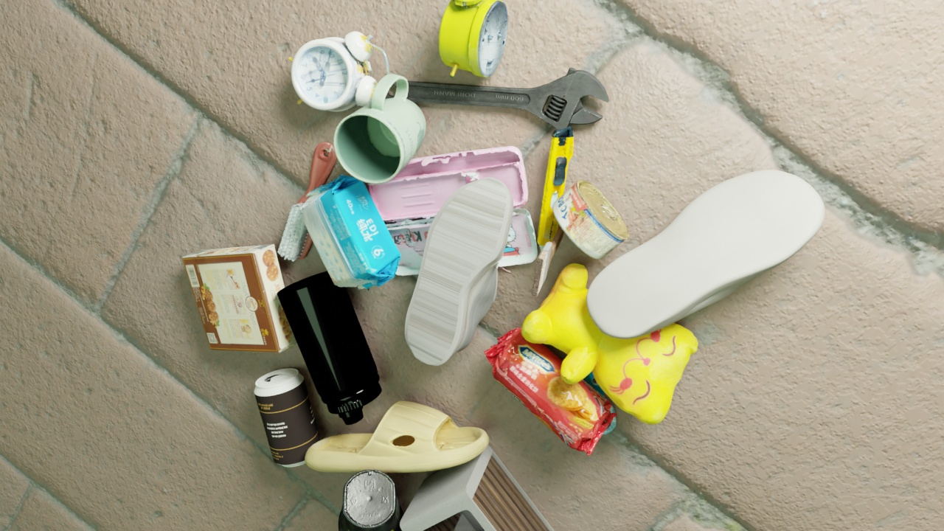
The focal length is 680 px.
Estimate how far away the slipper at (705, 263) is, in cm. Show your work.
Opposite edges: (592, 319), (812, 186)
True size parallel to the image plane ≈ 28.6 cm
Apparent size = √((812 − 592)² + (319 − 186)²) = 257 px
Distance from the camera = focal length × true size / apparent size = 680 × 28.6 / 257 = 75.7 cm
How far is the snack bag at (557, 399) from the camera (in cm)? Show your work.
Opposite edges: (498, 339), (604, 433)
True size parallel to the image plane ≈ 17.7 cm
Apparent size = √((604 − 498)² + (433 − 339)²) = 142 px
Distance from the camera = focal length × true size / apparent size = 680 × 17.7 / 142 = 84.8 cm
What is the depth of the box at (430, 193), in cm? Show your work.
Opposite edges: (372, 199), (527, 176)
True size parallel to the image plane ≈ 19.4 cm
Apparent size = √((527 − 372)² + (199 − 176)²) = 157 px
Distance from the camera = focal length × true size / apparent size = 680 × 19.4 / 157 = 84.0 cm
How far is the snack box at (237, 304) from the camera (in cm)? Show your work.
Opposite edges: (190, 286), (284, 286)
True size parallel to the image plane ≈ 13.1 cm
Apparent size = 284 − 190 = 94 px
Distance from the camera = focal length × true size / apparent size = 680 × 13.1 / 94 = 94.8 cm
